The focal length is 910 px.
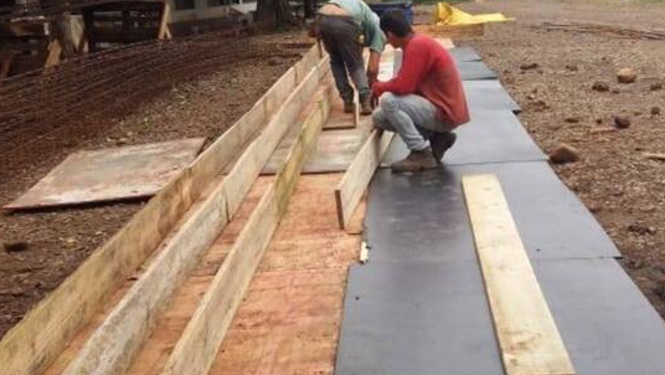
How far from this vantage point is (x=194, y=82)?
12.5 m

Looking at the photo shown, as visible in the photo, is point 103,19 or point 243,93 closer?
point 243,93

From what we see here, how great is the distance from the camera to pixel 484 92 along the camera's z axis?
32.9 ft

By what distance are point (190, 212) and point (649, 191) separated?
2902mm

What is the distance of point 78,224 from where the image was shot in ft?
20.1

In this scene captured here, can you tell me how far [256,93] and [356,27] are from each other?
12.3 ft

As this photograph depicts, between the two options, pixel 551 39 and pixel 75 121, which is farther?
pixel 551 39

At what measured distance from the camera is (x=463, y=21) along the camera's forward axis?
18.8 m

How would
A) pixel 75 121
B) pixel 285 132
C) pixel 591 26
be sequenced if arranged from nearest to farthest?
pixel 285 132 → pixel 75 121 → pixel 591 26

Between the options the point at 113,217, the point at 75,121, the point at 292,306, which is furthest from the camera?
the point at 75,121

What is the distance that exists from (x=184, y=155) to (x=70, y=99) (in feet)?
9.12

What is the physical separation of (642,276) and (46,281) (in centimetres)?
310

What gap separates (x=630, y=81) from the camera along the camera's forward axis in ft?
34.9

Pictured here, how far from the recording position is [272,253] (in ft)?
15.9

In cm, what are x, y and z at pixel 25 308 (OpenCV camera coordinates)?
(-152, 60, 465)

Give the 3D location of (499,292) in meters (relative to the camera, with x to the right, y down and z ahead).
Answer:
(0.73, 0.46, 3.92)

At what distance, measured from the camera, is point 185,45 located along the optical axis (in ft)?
46.7

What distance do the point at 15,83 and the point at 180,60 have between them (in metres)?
3.56

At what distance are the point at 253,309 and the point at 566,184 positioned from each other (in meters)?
2.76

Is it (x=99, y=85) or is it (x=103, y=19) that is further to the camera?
(x=103, y=19)

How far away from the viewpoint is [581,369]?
3185 millimetres

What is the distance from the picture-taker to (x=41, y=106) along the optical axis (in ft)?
31.5

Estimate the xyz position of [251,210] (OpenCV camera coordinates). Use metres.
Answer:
(-0.50, 0.14, 5.74)
